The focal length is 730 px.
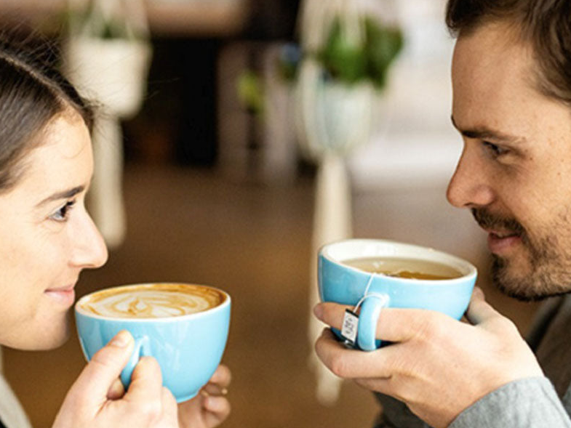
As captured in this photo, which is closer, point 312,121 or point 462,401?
point 462,401

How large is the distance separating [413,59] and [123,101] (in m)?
4.24

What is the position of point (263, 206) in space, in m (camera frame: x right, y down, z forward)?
(-0.17, -0.06, 5.65)

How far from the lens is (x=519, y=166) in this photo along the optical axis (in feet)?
3.52

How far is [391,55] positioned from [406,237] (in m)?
2.69

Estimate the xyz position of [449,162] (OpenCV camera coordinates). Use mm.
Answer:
(1567, -494, 6976)

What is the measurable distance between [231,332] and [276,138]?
3486 mm

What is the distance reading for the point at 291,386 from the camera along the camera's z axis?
115 inches

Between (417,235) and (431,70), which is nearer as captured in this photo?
(417,235)

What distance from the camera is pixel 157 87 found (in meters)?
7.06

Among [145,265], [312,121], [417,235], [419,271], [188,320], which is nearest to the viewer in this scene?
[188,320]

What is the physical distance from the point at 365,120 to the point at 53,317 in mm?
1626

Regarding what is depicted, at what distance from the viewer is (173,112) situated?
281 inches

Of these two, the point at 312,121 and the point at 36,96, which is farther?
the point at 312,121

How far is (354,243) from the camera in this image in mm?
1056

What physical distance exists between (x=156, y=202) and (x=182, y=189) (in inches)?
19.9

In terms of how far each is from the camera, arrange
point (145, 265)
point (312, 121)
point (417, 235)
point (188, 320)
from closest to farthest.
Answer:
point (188, 320), point (312, 121), point (145, 265), point (417, 235)

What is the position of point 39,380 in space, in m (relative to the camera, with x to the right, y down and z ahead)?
(-0.97, 0.66, 2.85)

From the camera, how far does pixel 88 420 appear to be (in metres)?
0.81

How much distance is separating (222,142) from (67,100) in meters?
5.95

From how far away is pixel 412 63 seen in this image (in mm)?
6688

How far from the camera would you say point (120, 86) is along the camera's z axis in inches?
114

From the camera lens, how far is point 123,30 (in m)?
3.05
